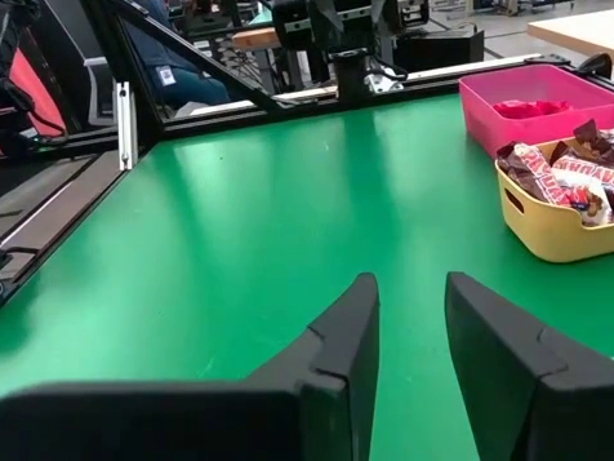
the yellow plastic tray at column 546, row 224 L/R ... Right
